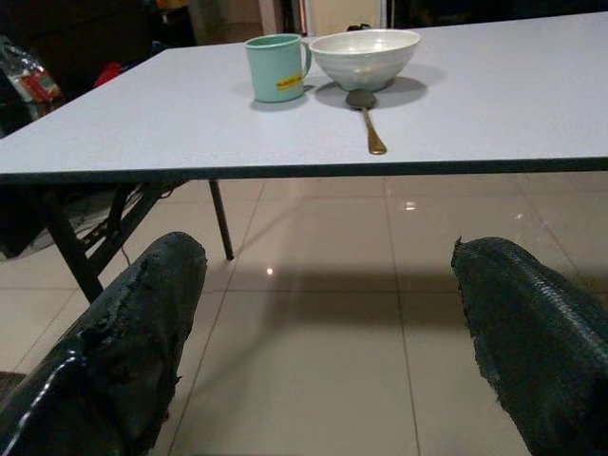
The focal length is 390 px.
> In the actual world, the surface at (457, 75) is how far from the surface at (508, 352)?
Around 56.0 cm.
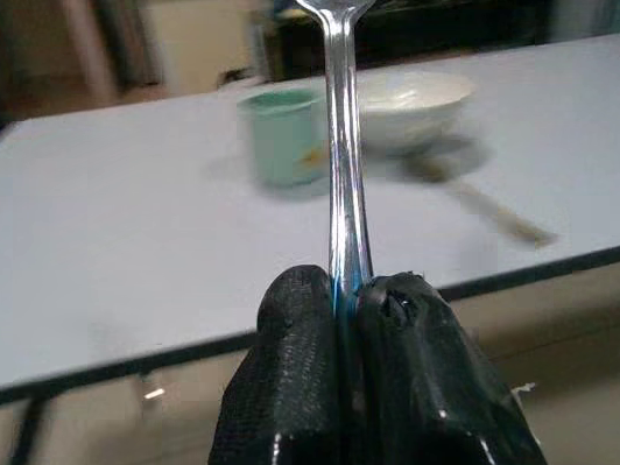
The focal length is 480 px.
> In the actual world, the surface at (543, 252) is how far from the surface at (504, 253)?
Around 2.7 cm.
